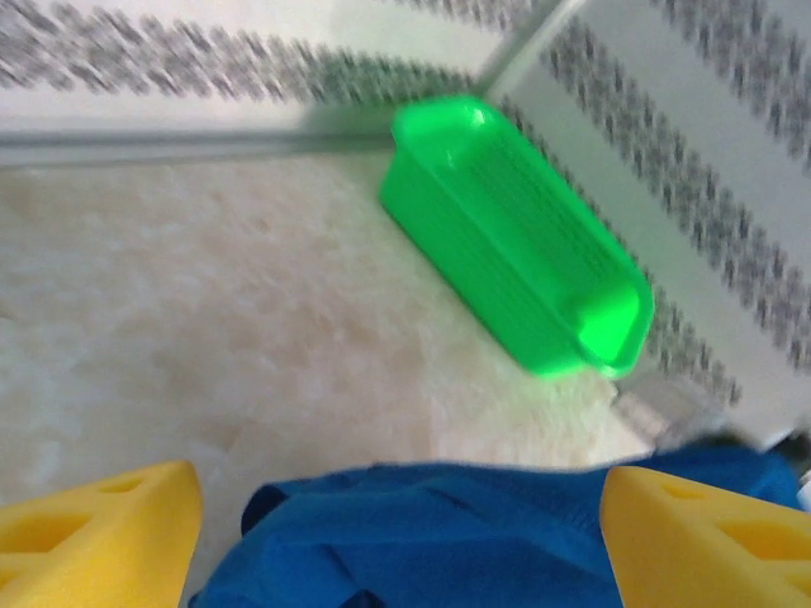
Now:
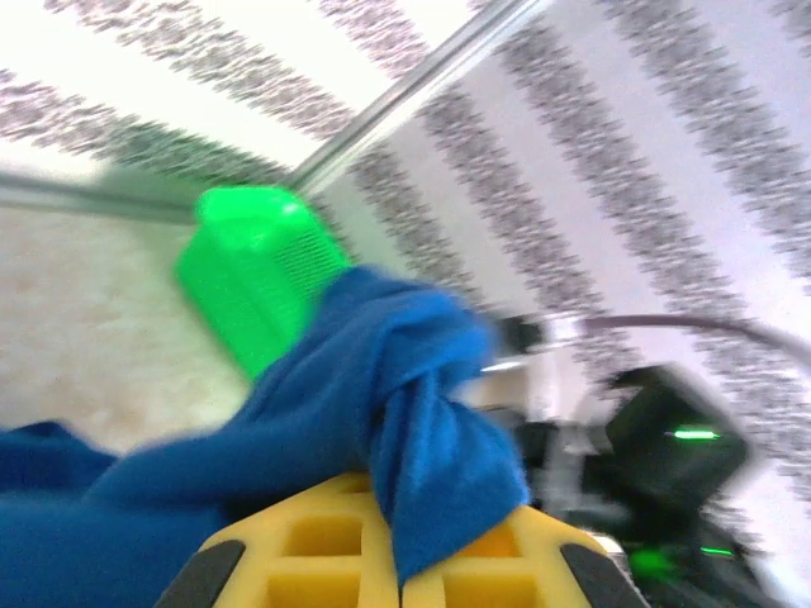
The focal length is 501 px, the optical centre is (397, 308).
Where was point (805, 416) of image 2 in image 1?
out of view
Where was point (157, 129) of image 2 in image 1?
[346, 57]
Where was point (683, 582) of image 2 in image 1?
moved
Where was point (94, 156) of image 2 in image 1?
[297, 97]
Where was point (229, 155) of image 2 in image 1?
[412, 68]
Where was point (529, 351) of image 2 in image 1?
moved
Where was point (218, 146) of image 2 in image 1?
[400, 61]
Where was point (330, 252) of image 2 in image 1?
[526, 156]
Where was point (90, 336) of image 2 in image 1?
[319, 265]
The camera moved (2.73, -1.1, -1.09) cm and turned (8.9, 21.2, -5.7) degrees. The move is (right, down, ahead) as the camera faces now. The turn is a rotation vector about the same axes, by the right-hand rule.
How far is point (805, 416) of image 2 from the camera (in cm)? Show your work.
Match in image 1: out of view, so can't triangulate
Depth ≈ 59.3 cm
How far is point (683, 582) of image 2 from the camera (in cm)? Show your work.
Match in image 1: it moved, so can't triangulate
Depth ≈ 27.5 cm
